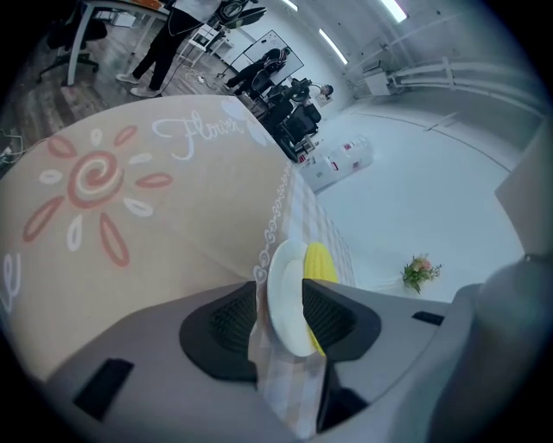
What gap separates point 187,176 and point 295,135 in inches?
70.98

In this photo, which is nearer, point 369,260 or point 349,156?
point 369,260

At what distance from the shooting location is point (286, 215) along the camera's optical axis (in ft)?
0.71

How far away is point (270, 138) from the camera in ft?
1.00

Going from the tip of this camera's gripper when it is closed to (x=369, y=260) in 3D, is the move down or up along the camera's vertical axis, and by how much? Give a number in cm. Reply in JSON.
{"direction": "down", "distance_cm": 17.9}

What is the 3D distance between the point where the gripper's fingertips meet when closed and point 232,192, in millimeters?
101

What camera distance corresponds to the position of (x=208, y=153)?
0.13 m

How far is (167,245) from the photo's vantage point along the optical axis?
0.230ft

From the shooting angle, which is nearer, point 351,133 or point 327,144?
point 351,133

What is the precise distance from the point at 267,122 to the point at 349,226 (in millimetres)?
926

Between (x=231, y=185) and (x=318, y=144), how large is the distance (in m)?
2.16

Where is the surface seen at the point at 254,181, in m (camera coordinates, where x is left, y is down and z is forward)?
(0.033, -0.048, 0.182)

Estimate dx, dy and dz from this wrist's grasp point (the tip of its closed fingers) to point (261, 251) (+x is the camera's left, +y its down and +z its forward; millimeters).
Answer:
(26, -13, 30)

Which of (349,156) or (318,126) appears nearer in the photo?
(349,156)

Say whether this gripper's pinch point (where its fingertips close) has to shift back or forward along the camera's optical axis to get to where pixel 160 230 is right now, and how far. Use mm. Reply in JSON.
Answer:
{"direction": "back", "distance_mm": 41}

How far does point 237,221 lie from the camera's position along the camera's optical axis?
0.420 feet

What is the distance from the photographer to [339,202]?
96.1 cm

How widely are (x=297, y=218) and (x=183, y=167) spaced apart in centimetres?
20.1

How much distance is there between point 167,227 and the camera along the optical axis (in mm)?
74

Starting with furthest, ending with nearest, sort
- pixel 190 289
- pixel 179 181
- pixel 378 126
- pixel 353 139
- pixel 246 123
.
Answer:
1. pixel 378 126
2. pixel 353 139
3. pixel 246 123
4. pixel 179 181
5. pixel 190 289

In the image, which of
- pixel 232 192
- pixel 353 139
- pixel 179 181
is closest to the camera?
pixel 179 181

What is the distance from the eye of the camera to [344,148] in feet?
3.28

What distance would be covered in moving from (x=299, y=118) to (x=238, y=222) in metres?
1.79

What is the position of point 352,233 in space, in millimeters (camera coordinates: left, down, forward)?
(-460, 112, 731)

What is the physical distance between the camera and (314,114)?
4.543 ft

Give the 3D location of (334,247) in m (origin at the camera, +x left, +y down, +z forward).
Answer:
(-0.186, 0.105, 0.400)

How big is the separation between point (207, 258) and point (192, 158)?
0.314 ft
